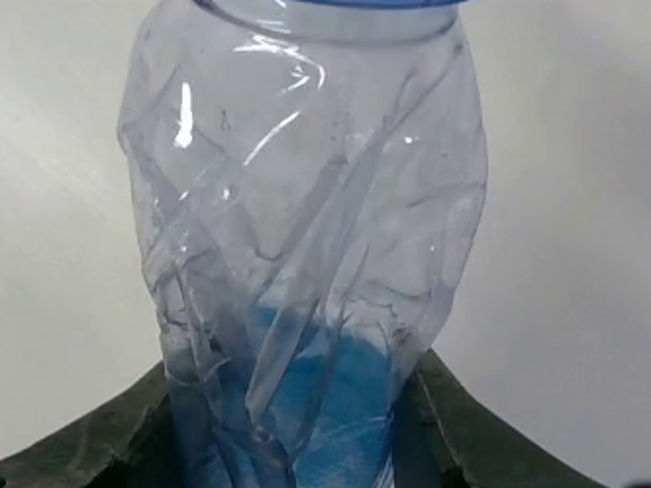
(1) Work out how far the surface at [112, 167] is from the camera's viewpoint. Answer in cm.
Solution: 30.2 cm from the camera.
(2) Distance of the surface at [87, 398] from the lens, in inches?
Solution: Roughly 13.1 in from the viewpoint.
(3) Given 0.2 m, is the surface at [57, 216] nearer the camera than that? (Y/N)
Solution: N
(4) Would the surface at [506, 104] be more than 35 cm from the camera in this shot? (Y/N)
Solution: N
